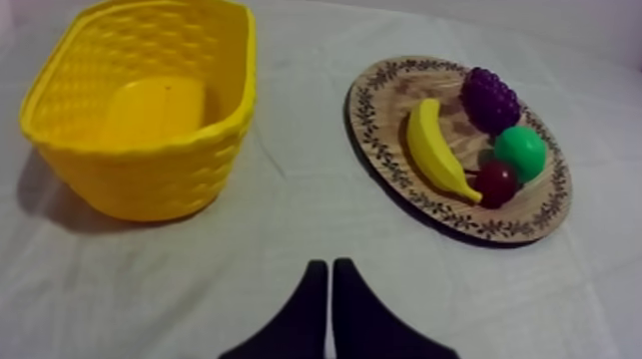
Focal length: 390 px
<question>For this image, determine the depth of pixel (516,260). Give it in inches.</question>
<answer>14.0 in</answer>
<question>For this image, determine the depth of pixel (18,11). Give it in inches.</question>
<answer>18.8 in</answer>
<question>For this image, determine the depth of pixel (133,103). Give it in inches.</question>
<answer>15.7 in</answer>
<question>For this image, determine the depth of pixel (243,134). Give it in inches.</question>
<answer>10.8 in</answer>
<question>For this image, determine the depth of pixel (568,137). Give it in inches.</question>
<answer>19.8 in</answer>
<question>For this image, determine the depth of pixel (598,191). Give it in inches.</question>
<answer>17.1 in</answer>
